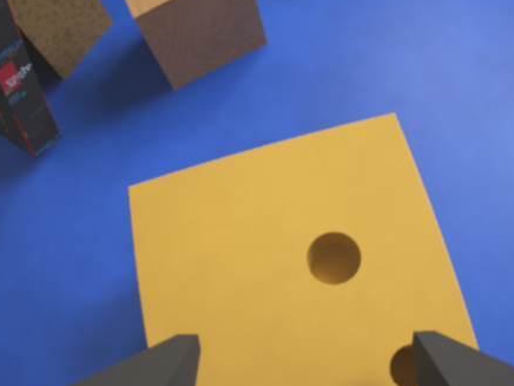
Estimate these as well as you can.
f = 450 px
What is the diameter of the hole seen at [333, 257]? ~0.017 m
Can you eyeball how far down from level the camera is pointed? ~63 degrees
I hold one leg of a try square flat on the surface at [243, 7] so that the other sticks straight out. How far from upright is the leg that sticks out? ~90 degrees
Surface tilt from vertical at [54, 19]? ~0 degrees
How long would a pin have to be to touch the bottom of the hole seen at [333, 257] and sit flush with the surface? ~0.012 m
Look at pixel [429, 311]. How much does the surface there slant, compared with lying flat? ~0 degrees
